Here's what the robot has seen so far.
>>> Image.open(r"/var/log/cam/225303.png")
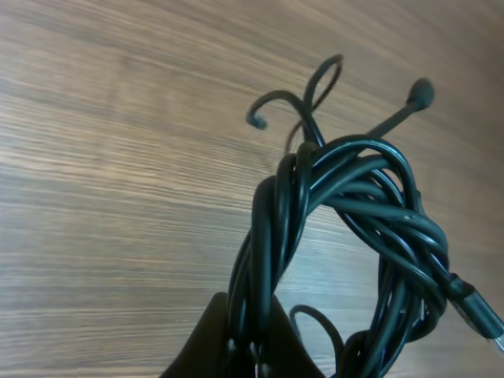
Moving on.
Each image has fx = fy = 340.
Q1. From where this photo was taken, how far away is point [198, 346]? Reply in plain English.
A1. From the look of it, point [198, 346] is 6.3 cm from the camera.

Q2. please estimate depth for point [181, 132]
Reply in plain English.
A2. The camera sees point [181, 132] at a depth of 27.1 cm.

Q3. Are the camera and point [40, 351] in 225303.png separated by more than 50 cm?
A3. No

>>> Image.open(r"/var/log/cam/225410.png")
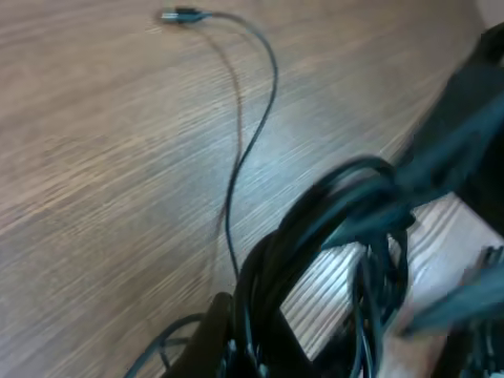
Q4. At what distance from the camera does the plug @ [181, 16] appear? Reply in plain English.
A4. The distance from the camera to the plug @ [181, 16] comes out to 28.3 cm.

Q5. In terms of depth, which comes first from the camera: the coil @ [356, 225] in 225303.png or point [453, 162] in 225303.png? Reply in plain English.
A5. Looking at the coil @ [356, 225] in 225303.png and point [453, 162] in 225303.png, the camera sits closer to the coil @ [356, 225] in 225303.png.

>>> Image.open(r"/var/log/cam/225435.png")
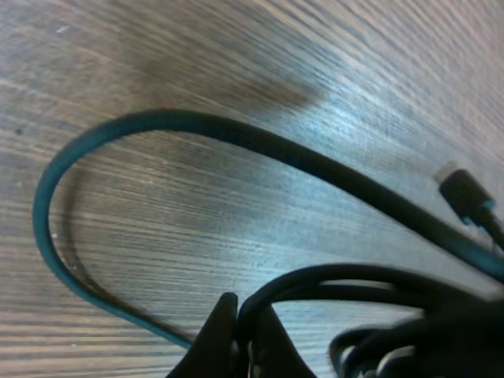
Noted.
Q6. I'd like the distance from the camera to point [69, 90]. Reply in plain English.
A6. The z-distance from the camera to point [69, 90] is 9.2 cm.

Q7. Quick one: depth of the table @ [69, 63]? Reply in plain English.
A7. The distance from the camera to the table @ [69, 63] comes out to 8.9 cm.

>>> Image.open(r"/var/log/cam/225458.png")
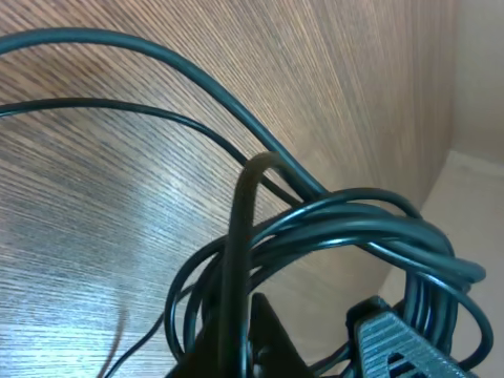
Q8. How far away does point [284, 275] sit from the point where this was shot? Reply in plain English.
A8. Point [284, 275] lies at roughly 34.0 cm from the camera.

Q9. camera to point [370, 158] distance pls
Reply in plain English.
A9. The z-distance from the camera to point [370, 158] is 40.1 cm.

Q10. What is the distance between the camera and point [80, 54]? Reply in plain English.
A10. From the look of it, point [80, 54] is 12.9 cm from the camera.

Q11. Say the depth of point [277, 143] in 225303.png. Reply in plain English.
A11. Relative to the camera, point [277, 143] in 225303.png sits at a depth of 31.6 cm.

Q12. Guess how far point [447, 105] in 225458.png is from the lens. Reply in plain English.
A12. Seen from the camera, point [447, 105] in 225458.png lies at a depth of 60.0 cm.

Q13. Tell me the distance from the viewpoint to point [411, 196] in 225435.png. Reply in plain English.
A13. Relative to the camera, point [411, 196] in 225435.png sits at a depth of 18.2 cm.

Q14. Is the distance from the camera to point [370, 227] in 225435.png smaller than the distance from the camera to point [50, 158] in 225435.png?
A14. No

